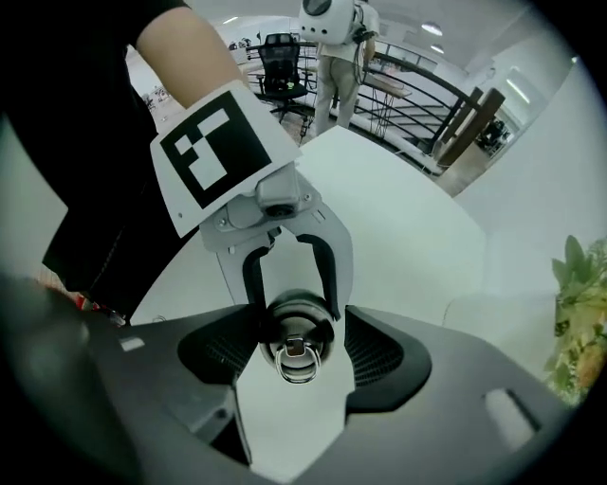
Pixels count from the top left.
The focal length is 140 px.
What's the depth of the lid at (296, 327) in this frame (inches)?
~3.3 inches
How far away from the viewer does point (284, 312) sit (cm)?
~8.7 centimetres
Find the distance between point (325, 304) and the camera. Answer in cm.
~12.1 centimetres
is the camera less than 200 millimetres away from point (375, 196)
No
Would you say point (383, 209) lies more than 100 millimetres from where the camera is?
Yes
